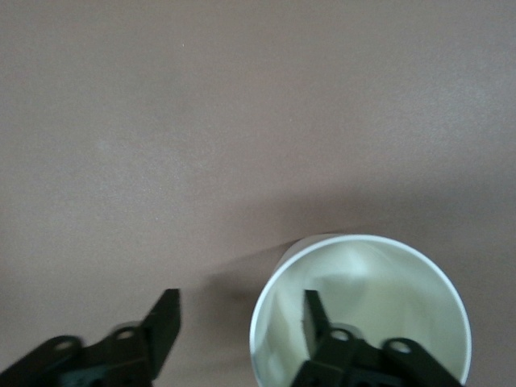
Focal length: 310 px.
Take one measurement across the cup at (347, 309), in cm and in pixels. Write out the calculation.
Actual size ≈ 7.4 cm
Opposite edges: (254, 311), (465, 308)
Size in pixels = √((465 − 254)² + (311 − 308)²) = 211 px
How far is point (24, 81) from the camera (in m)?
0.199
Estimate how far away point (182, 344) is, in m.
0.196
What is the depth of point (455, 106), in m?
0.191
